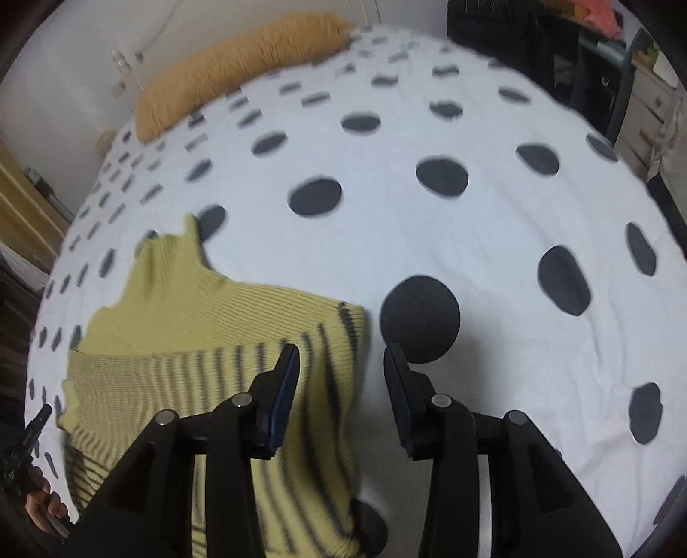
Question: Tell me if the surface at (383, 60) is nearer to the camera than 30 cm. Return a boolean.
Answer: False

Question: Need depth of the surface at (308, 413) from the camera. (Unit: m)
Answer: It's roughly 0.146 m from the lens.

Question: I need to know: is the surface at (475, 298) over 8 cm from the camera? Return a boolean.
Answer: True

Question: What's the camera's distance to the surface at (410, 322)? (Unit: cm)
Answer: Maybe 18.5 cm.

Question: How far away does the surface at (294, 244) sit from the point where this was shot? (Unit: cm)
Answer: It's 24.4 cm away.

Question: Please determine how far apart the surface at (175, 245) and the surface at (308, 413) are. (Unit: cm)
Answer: I'd say 25.1 cm.

